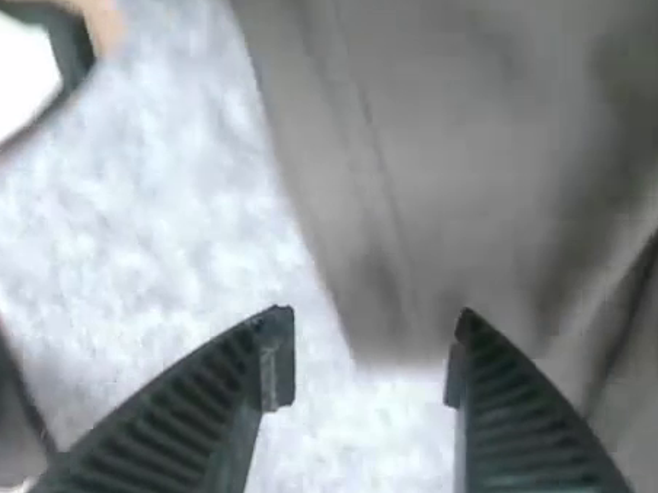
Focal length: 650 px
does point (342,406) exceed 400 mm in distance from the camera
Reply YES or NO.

NO.

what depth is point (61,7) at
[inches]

5.0 in.

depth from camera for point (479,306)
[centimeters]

16.0 cm.

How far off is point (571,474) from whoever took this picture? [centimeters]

8.7 cm.

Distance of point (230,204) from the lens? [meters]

0.149 m.

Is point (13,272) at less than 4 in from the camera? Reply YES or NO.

NO.

